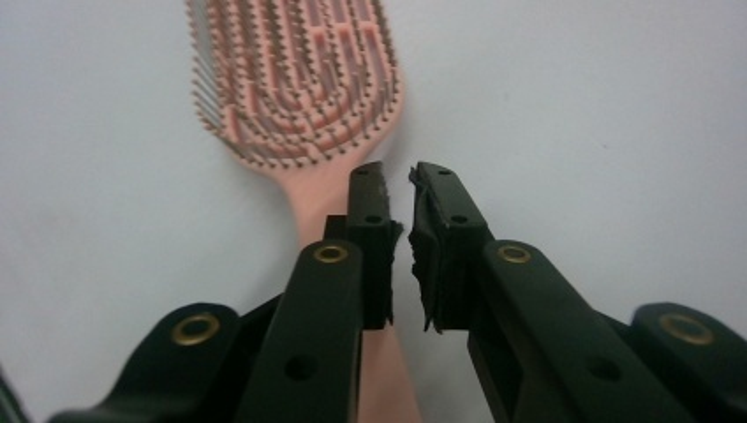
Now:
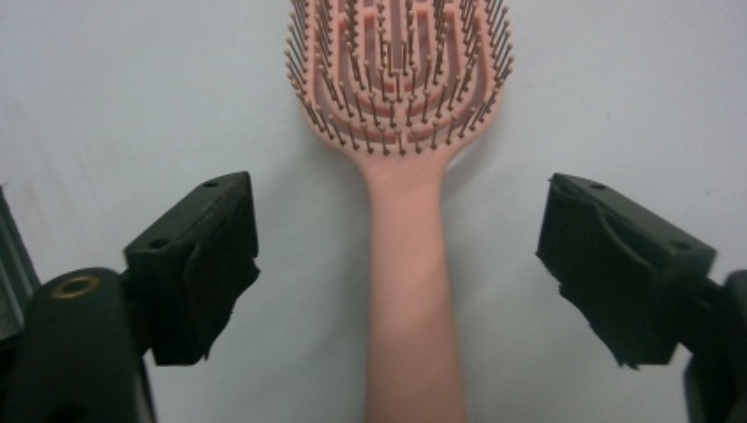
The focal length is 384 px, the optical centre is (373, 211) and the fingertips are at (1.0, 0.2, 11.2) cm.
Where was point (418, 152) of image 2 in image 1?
[328, 159]
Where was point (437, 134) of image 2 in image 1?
[346, 140]
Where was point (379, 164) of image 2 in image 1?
[295, 177]
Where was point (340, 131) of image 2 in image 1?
[258, 154]
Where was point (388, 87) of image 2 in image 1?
[296, 106]
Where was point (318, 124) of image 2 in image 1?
[238, 153]
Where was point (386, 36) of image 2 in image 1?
[288, 62]
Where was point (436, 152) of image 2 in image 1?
[345, 156]
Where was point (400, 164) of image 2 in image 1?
[314, 173]
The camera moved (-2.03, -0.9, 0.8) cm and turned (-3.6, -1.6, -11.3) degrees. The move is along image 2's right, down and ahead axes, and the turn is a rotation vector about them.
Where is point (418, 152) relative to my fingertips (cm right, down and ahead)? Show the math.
Same point in image 1: (328, 159)
Lens distortion: small
With the camera's turn undone = (328, 159) rotated by (3.6, 1.6, 11.3) degrees = (352, 128)
Shift in x = 352 - 418 = -66 px
Pixels from centre = 352 - 373 = -21 px
Depth = (focal length × move right - pixels from centre × move ahead) / shift = (384 × (-2.03) - (-21) × 0.8) / (-66) = (-779.52 - (-16.8)) / (-66) = -762.72 / (-66) = 11.6 cm
Right of the camera = (x - centre x) × depth / focal length = (418 - 373) × 11.6 / 384 = 1.4 cm
Down from the camera = (y - centre y) × depth / focal length = (152 - 211) × 11.6 / 384 = -1.8 cm
Offset = (right, down, depth) - fingertips = (1.4, -1.8, 11.6) - (1.0, 0.2, 11.2) = (0.4, -2.0, 0.4) cm
Between the fingers? maybe
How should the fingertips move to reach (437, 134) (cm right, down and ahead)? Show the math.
Same point in image 1: (346, 140)
Lens distortion: small
With the camera's turn undone = (346, 140) rotated by (3.6, 1.6, 11.3) degrees = (373, 112)
Shift in x = 373 - 437 = -64 px
Pixels from centre = 373 - 373 = 0 px
Depth = (focal length × move right - pixels from centre × move ahead) / shift = (384 × (-2.03) - 0 × 0.8) / (-64) = (-779.52 - 0) / (-64) = -779.52 / (-64) = 12.2 cm
Right of the camera = (x - centre x) × depth / focal length = (437 - 373) × 12.2 / 384 = 2.0 cm
Down from the camera = (y - centre y) × depth / focal length = (134 - 211) × 12.2 / 384 = -2.4 cm
Offset = (right, down, depth) - fingertips = (2.0, -2.4, 12.2) - (1.0, 0.2, 11.2) = (1.0, -2.6, 1.0) cm
Between the fingers? no
